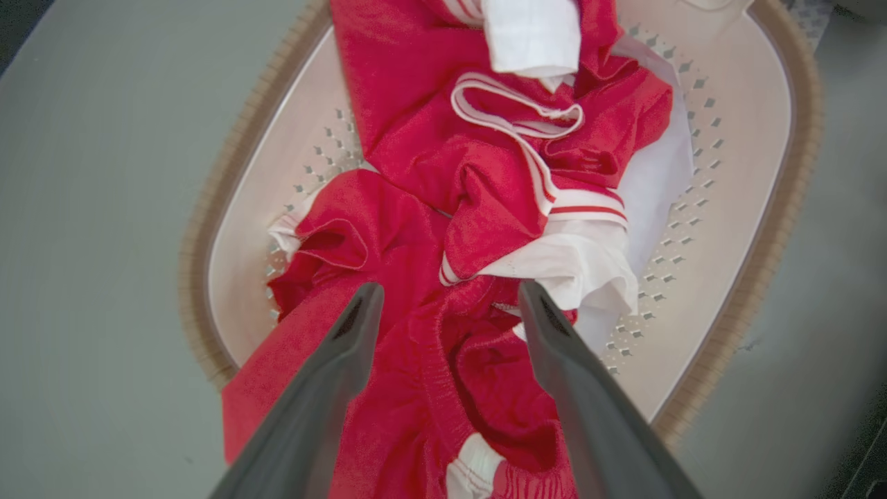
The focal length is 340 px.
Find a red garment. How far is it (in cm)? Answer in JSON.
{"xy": [457, 163], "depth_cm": 18.6}
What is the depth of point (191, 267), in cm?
14.8
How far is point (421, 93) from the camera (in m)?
0.192
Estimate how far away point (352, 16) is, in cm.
15.1
